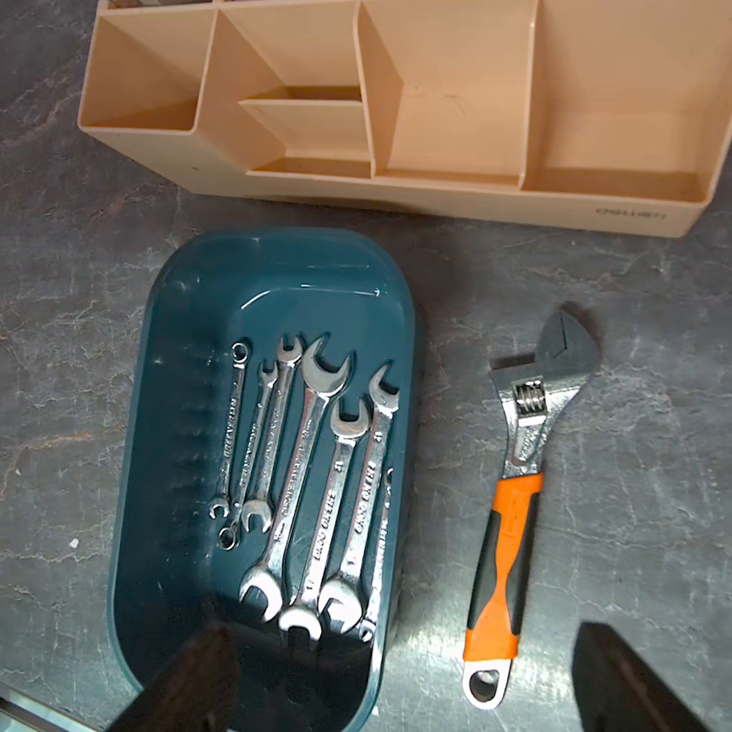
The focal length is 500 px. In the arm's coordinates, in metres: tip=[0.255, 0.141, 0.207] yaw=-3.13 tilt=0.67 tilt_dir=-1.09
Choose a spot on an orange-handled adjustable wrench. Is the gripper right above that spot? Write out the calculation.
Orange-handled adjustable wrench: pixel (536, 390)
Where the gripper would land: (515, 521)
Offset right in the picture ≈ 0.013 m
Offset up in the picture ≈ 0.066 m
Picture right, in the arm's axes = (cos(yaw), sin(yaw)) = (cos(-3.13), sin(-3.13)) = (-1.000, -0.012)
Picture up, in the arm's axes = (-sin(yaw), cos(yaw)) = (0.012, -1.000)
Move = offset right · picture right + offset up · picture up = 0.013 · (-1.000, -0.012) + 0.066 · (0.012, -1.000) = (-0.012, -0.066) m
New position = tip + move = (0.255, 0.141) + (-0.012, -0.066) = (0.243, 0.075) m
Length of the move = √((-0.012)² + (-0.066)²) = 0.067 m
Lined up (within 0.02 m)? 0.067 ≥ 0.02, so no
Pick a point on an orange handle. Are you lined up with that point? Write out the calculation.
Orange handle: pixel (502, 575)
Where the gripper would land: (515, 521)
Offset right in the picture ≈ -0.007 m
Offset up in the picture ≈ -0.027 m
Picture right, in the arm's axes = (cos(yaw), sin(yaw)) = (cos(-3.13), sin(-3.13)) = (-1.000, -0.012)
Picture up, in the arm's axes = (-sin(yaw), cos(yaw)) = (0.012, -1.000)
Move = offset right · picture right + offset up · picture up = -0.007 · (-1.000, -0.012) + (-0.027) · (0.012, -1.000) = (0.007, 0.027) m
New position = tip + move = (0.255, 0.141) + (0.007, 0.027) = (0.262, 0.168) m
Length of the move = √(0.007² + 0.027²) = 0.028 m
Lined up (within 0.02 m)? 0.028 ≥ 0.02, so no
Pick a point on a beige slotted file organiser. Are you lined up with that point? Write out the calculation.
Beige slotted file organiser: pixel (487, 88)
Where the gripper would land: (515, 521)
Offset right in the picture ≈ -0.006 m
Offset up in the picture ≈ 0.217 m
Picture right, in the arm's axes = (cos(yaw), sin(yaw)) = (cos(-3.13), sin(-3.13)) = (-1.000, -0.012)
Picture up, in the arm's axes = (-sin(yaw), cos(yaw)) = (0.012, -1.000)
Move = offset right · picture right + offset up · picture up = -0.006 · (-1.000, -0.012) + 0.217 · (0.012, -1.000) = (0.009, -0.217) m
New position = tip + move = (0.255, 0.141) + (0.009, -0.217) = (0.264, -0.076) m
Length of the move = √(0.009² + (-0.217)²) = 0.217 m
Lined up (within 0.02 m)? 0.217 ≥ 0.02, so no
